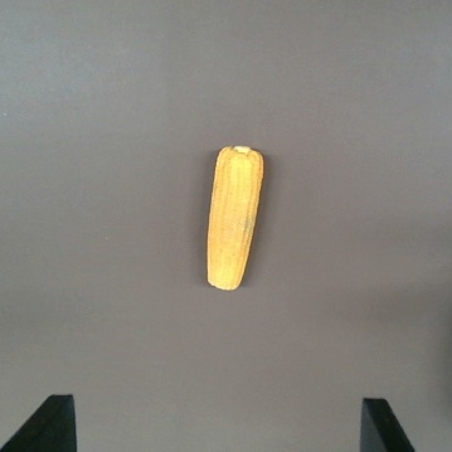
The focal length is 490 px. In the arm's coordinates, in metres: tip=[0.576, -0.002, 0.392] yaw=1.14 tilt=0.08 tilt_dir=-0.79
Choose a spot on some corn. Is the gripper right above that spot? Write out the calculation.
Corn: at (236, 218)
Spot straight below the gripper: (250, 225)
Offset right in the image ≈ -0.014 m
Offset up in the image ≈ 0.009 m
Image right, in the arm's axes = (cos(yaw), sin(yaw)) = (cos(1.14), sin(1.14)) = (0.418, 0.909)
Image up, in the arm's axes = (-sin(yaw), cos(yaw)) = (-0.909, 0.418)
Move = offset right × image right + offset up × image up = -0.014 × (0.418, 0.909) + 0.009 × (-0.909, 0.418) = (-0.014, -0.009) m
Target = tip + move = (0.576, -0.002) + (-0.014, -0.009) = (0.562, -0.011) m
Length of the move = √((-0.014)² + (-0.009)²) = 0.017 m
Lined up (within 0.02 m)? 0.017 < 0.02, so yes
